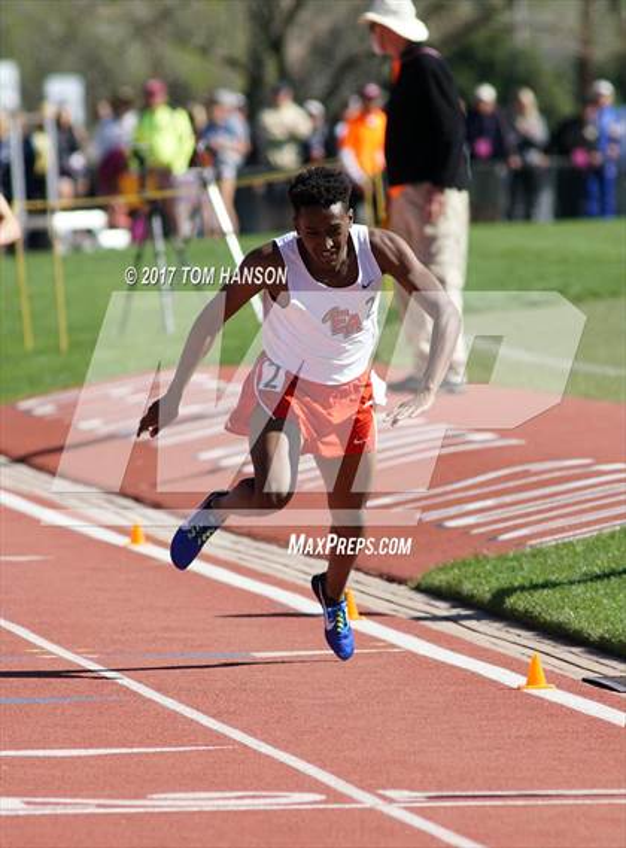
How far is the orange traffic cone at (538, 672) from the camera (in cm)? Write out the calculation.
Edge pixels: (536, 653), (536, 690)
Physical span: about 15.7 cm
Span in the image = 690 - 653 = 37 px
Focal length: about 2170 px
Distance = focal length * physical span / span in the image = 2170 * 15.7 / 37 = 920.8 cm
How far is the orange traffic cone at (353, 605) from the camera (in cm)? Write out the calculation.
Edge pixels: (347, 590), (355, 621)
Physical span: about 16.0 cm
Span in the image = sqrt((355 - 347)^2 + (621 - 590)^2) = 32 px
Distance = focal length * physical span / span in the image = 2170 * 16.0 / 32 = 1085.0 cm
